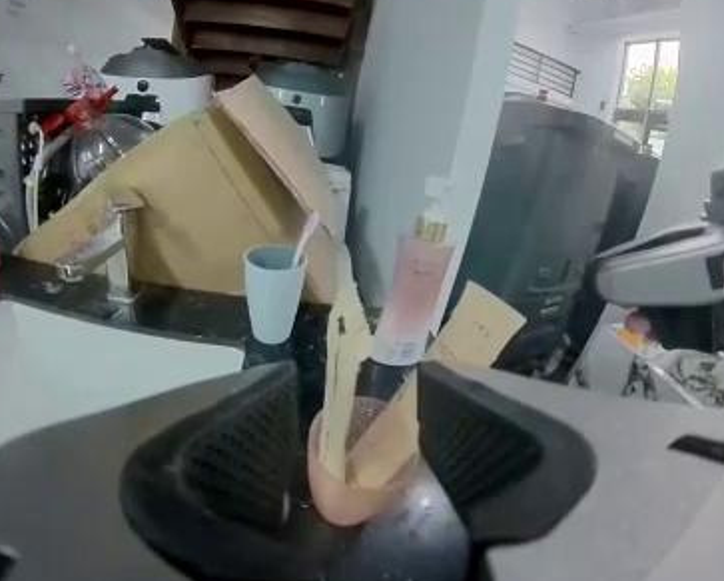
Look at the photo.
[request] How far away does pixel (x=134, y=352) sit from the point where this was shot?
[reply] It's about 36.6 centimeters away.
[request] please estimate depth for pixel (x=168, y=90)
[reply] Roughly 98.4 centimeters from the viewpoint.
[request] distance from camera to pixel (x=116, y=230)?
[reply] Approximately 35.3 centimeters.
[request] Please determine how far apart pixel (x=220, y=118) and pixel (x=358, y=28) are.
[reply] Close to 233.2 centimeters.
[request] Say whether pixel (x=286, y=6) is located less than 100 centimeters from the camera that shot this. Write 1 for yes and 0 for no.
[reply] 0
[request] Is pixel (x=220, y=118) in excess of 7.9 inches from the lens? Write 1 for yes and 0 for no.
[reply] 1
